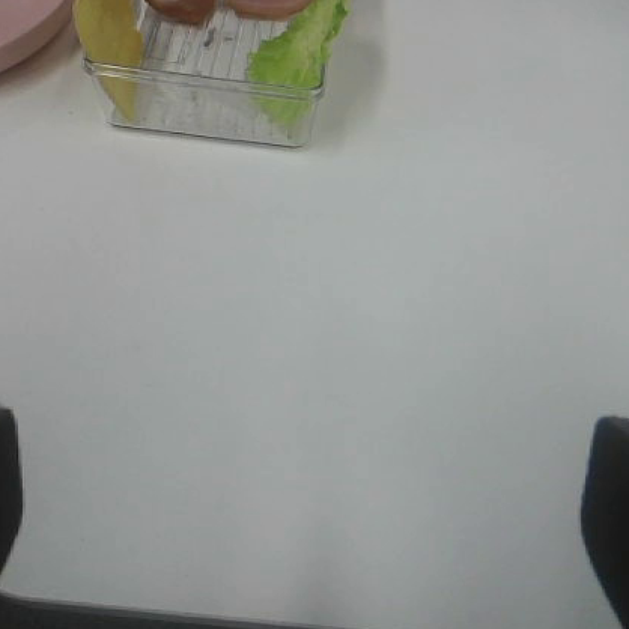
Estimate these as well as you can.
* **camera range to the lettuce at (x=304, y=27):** 437 millimeters
